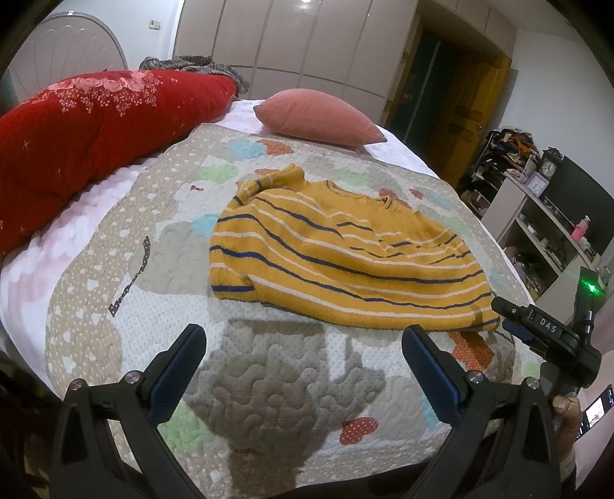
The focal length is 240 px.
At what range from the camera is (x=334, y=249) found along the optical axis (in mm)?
260

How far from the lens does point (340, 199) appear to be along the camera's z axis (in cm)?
34.5

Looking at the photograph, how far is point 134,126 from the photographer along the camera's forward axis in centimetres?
32.9

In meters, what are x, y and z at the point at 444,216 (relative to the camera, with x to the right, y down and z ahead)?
(0.360, -0.105, 0.522)

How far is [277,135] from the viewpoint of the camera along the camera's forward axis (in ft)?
2.264

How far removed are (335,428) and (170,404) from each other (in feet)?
0.560

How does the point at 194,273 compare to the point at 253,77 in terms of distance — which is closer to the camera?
the point at 194,273

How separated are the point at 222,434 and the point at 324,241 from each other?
221 mm

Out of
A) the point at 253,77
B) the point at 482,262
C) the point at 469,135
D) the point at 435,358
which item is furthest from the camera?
the point at 469,135

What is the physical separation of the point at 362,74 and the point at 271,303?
2.324m

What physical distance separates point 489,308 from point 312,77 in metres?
2.239

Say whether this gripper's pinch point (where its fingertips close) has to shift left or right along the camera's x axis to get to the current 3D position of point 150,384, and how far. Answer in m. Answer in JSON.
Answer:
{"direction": "left", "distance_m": 0.053}

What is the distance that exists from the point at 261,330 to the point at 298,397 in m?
0.070

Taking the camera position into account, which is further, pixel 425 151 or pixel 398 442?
pixel 425 151

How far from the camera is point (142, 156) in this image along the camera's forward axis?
0.409 meters

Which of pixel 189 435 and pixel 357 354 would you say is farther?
pixel 357 354

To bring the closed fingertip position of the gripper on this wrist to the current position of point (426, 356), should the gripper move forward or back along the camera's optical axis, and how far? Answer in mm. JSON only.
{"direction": "back", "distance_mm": 48}

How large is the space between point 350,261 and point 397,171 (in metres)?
0.548

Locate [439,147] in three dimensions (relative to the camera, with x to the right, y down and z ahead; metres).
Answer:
(1.832, -1.480, 2.547)

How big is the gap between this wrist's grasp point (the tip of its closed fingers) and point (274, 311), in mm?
101

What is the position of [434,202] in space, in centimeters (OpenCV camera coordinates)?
(36.4, -15.4, 57.1)

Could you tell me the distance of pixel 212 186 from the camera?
0.380 meters

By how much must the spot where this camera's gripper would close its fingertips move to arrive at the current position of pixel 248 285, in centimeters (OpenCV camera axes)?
(-5.0, -1.0, 7.9)

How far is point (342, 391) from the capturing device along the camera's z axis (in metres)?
0.189

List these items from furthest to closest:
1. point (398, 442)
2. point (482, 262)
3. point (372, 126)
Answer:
point (372, 126)
point (482, 262)
point (398, 442)

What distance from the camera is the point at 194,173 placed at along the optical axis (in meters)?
0.397

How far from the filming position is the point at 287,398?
0.177 metres
